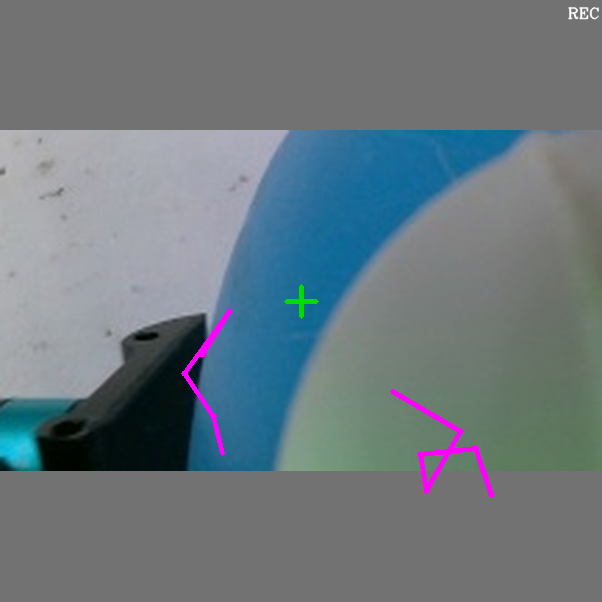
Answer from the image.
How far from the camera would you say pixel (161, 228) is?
22.0 centimeters.
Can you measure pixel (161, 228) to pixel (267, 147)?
4.7 centimeters.
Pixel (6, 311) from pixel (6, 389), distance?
2.6 centimeters.
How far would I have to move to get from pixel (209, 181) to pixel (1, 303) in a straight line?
8.2 centimeters.
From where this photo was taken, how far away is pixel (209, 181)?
22.2 centimeters.
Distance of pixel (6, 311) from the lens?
21.7 centimeters.
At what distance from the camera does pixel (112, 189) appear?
22.3 centimeters.
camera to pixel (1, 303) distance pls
21.8 centimeters.
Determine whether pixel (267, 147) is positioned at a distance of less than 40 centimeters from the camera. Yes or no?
Yes.
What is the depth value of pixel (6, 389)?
21.2 centimeters.
